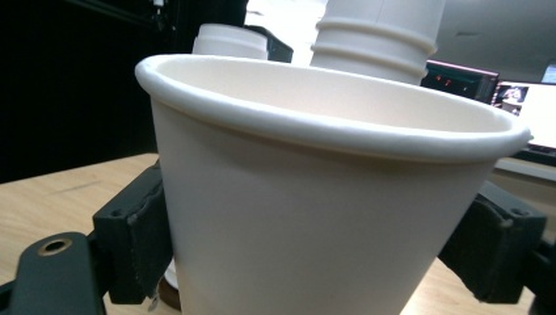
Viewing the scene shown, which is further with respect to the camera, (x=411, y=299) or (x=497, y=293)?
(x=411, y=299)

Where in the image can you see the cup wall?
[315, 217]

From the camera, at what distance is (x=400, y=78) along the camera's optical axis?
183 millimetres

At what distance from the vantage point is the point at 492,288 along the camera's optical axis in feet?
0.22

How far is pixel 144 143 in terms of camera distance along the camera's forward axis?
1505 mm

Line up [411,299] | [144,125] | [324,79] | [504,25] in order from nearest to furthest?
1. [324,79]
2. [411,299]
3. [144,125]
4. [504,25]

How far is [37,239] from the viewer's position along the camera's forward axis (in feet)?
1.03

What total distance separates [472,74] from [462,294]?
70.53 inches

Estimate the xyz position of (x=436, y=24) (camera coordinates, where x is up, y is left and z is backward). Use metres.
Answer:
(0.086, -0.103, -0.182)

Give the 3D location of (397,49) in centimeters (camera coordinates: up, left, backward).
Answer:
(6.7, -7.5, -17.7)

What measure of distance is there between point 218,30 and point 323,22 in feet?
0.28

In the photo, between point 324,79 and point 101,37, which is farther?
point 101,37

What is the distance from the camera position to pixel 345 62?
187 millimetres

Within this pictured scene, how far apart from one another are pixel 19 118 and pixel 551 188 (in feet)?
7.39

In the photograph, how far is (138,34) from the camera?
1294 millimetres

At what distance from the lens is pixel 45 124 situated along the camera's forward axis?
1.03 metres

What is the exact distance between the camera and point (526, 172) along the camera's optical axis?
1.37 m

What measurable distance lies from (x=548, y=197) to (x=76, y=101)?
2.17m
